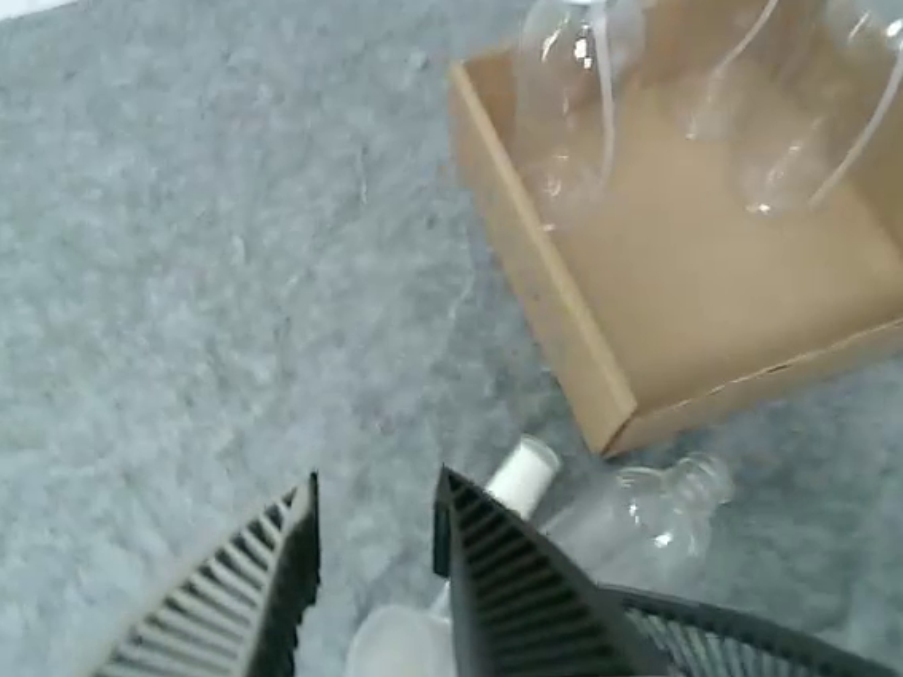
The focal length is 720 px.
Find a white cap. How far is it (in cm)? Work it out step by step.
Pixel: (524, 469)
Endpoints: (505, 460), (545, 489)
Size in the image = √((545 - 505)² + (489 - 460)²) = 49 px
Actual size ≈ 1.8 cm
Depth = focal length × actual size / size in the image = 720 × 1.8 / 49 = 26.4 cm
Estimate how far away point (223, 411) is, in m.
0.299
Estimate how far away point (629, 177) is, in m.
0.329
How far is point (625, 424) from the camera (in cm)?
23.9
